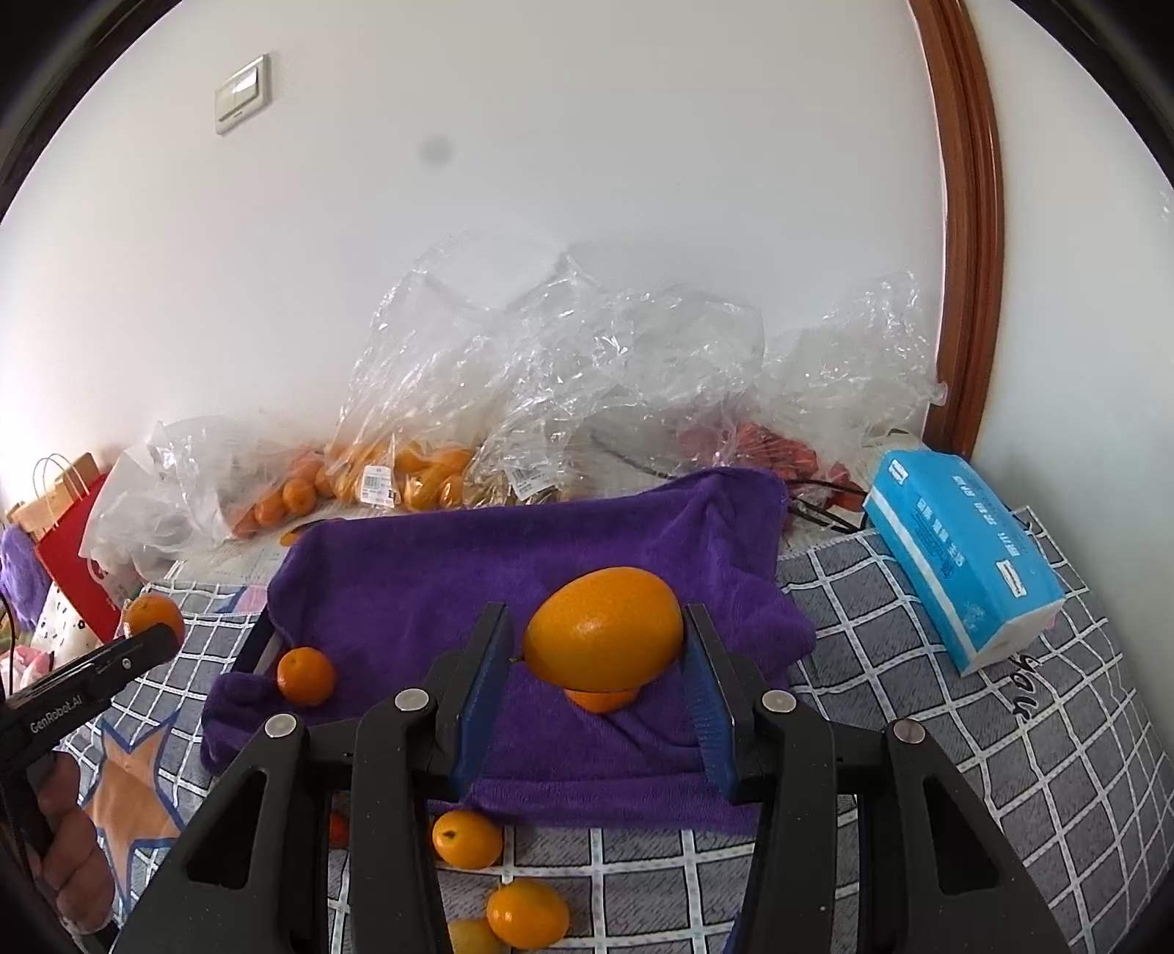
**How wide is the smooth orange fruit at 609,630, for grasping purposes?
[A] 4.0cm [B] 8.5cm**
A

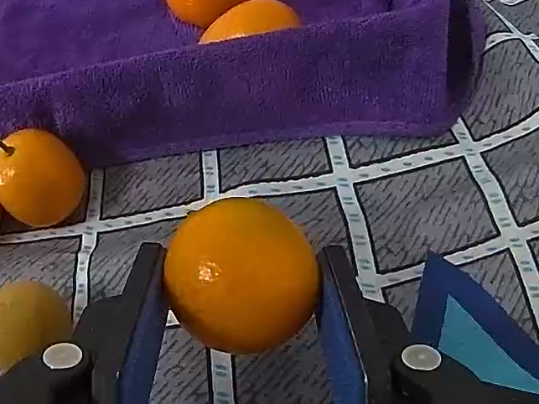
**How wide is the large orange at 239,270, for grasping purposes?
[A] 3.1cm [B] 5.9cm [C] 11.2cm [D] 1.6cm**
A

